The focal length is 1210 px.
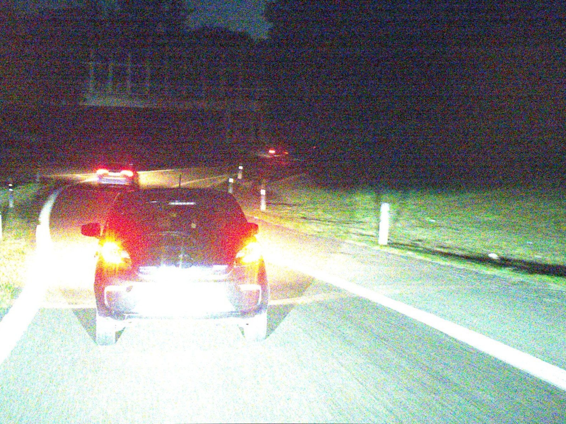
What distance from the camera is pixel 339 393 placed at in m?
8.89

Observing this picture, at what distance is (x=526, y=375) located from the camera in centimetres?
975

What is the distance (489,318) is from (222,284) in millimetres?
4634

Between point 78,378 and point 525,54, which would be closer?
point 78,378

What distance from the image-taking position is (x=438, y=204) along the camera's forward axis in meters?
46.0

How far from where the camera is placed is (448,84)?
5665 cm

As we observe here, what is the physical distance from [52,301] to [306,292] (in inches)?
138

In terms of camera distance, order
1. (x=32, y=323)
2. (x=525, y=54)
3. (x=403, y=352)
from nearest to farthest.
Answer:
(x=403, y=352)
(x=32, y=323)
(x=525, y=54)

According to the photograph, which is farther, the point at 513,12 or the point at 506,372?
the point at 513,12

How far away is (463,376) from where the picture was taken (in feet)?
31.5

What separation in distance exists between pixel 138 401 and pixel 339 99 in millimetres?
44370

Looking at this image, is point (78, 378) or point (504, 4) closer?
point (78, 378)

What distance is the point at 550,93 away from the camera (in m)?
46.3

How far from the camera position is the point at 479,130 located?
52576 mm

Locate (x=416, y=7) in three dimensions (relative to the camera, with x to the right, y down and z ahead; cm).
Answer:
(623, -950, 5665)

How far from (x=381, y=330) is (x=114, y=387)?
4021 mm

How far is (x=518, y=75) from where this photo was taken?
5486 centimetres

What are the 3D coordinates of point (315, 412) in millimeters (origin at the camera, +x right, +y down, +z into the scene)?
(219, 1333, 8093)

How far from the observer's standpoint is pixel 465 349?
11129mm

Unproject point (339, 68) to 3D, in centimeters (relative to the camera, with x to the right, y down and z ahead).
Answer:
(243, -615, 5223)

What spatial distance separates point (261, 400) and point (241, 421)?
0.75m

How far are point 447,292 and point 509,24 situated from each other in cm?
3483

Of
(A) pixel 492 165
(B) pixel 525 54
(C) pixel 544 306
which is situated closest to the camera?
(C) pixel 544 306
